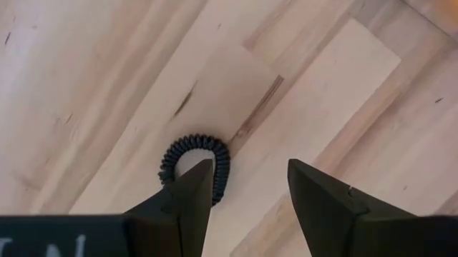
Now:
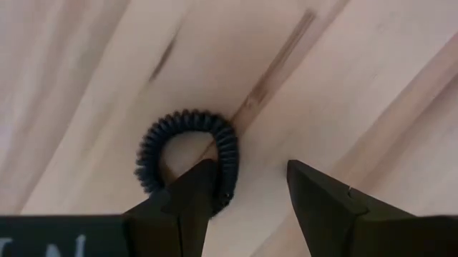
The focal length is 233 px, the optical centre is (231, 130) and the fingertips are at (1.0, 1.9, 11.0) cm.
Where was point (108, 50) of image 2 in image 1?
[147, 96]
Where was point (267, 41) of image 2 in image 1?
[251, 92]
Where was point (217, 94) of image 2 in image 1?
[218, 125]
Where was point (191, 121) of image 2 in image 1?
[201, 142]
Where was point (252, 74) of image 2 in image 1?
[242, 114]
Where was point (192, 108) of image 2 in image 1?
[202, 133]
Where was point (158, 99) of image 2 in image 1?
[178, 127]
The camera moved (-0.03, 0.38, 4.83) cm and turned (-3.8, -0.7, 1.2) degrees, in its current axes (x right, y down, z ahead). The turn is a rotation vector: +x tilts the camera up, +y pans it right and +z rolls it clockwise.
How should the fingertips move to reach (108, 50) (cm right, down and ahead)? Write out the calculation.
Same point in image 1: (147, 96)
Lens distortion: small
Corrected for the turn = (147, 96) rotated by (3.8, 0.7, -1.2) degrees = (148, 82)
Parallax in x = 148 − 108 = 40 px
Pixels from centre = 148 − 231 = -83 px
Depth = (focal length × move right − pixels from centre × move ahead) / parallax = (233 × (-0.03) − (-83) × 4.83) / 40 = (-6.99 − (-400.89)) / 40 = 393.9 / 40 = 9.8 cm
Right of the camera = (x − centre x) × depth / focal length = (108 − 231) × 9.8 / 233 = -5.2 cm
Down from the camera = (y − centre y) × depth / focal length = (50 − 130) × 9.8 / 233 = -3.4 cm
Offset = (right, down, depth) − fingertips = (-5.2, -3.4, 9.8) − (1.0, 1.9, 11.0) = (-6.2, -5.3, -1.2) cm
Is that point where the fingertips would close? no
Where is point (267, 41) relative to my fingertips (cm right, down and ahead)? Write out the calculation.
Same point in image 1: (251, 92)
Lens distortion: small
Corrected for the turn = (251, 92) rotated by (3.8, 0.7, -1.2) degrees = (253, 75)
Parallax in y = 75 − 41 = 34 px
Pixels from centre = 75 − 130 = -55 px
Depth = (focal length × move down − pixels from centre × move ahead) / parallax = (233 × 0.38 − (-55) × 4.83) / 34 = (88.54 − (-265.65)) / 34 = 354.19 / 34 = 10.4 cm
Right of the camera = (x − centre x) × depth / focal length = (267 − 231) × 10.4 / 233 = 1.6 cm
Down from the camera = (y − centre y) × depth / focal length = (41 − 130) × 10.4 / 233 = -4.0 cm
Offset = (right, down, depth) − fingertips = (1.6, -4.0, 10.4) − (1.0, 1.9, 11.0) = (0.6, -5.9, -0.6) cm
Is that point where the fingertips would close? no
